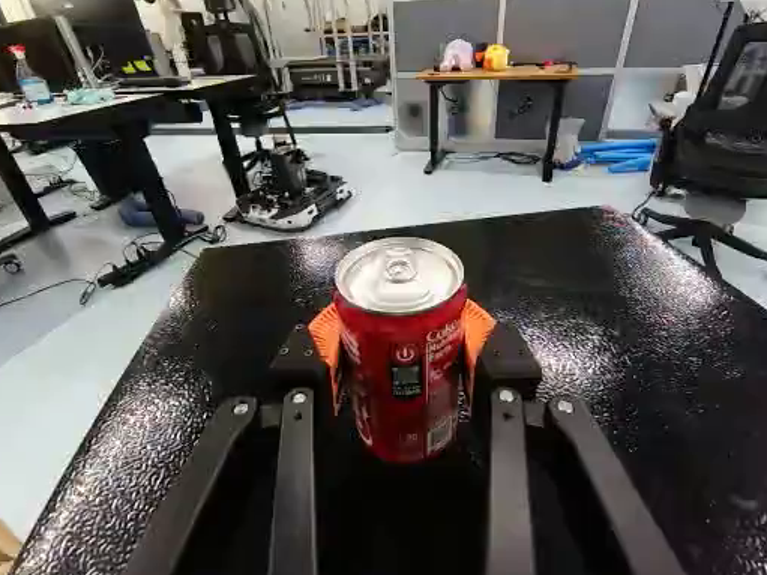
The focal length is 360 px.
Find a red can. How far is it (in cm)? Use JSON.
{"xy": [401, 287], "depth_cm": 14.5}
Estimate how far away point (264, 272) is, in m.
0.33
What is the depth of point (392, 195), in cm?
247.2
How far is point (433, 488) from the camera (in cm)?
17.6
